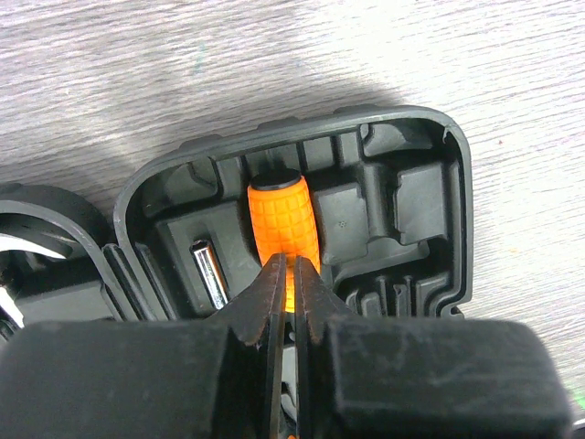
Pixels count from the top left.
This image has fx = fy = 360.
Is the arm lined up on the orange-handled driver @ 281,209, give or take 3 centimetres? Yes
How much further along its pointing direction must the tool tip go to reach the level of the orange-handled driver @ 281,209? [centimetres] 1.1
